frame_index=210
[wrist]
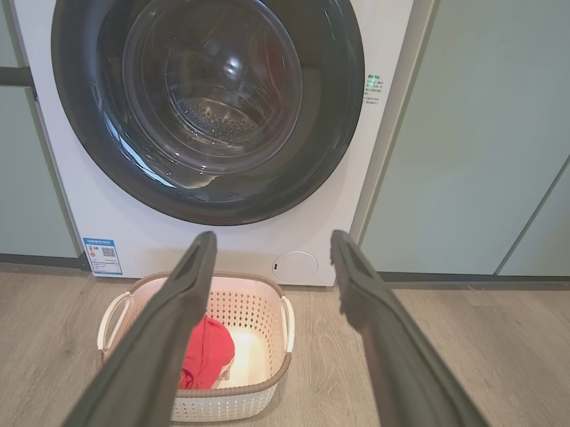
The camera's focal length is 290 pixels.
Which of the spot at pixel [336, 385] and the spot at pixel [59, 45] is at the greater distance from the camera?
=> The spot at pixel [336, 385].
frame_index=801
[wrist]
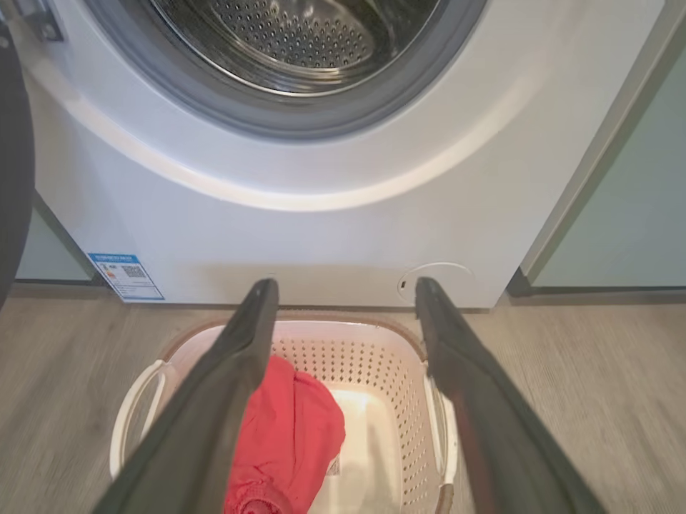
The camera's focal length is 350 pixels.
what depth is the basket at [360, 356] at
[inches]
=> 17.5 in.
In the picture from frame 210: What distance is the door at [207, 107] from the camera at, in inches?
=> 20.1 in.
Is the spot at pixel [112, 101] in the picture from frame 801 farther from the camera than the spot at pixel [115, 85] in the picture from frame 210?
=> No.
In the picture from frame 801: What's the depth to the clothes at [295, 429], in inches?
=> 15.7 in.
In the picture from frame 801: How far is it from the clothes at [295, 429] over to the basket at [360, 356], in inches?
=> 4.4 in.
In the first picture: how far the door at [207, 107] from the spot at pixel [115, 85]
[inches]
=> 5.9 in.
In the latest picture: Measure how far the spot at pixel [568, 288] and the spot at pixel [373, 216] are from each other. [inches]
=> 14.0 in.
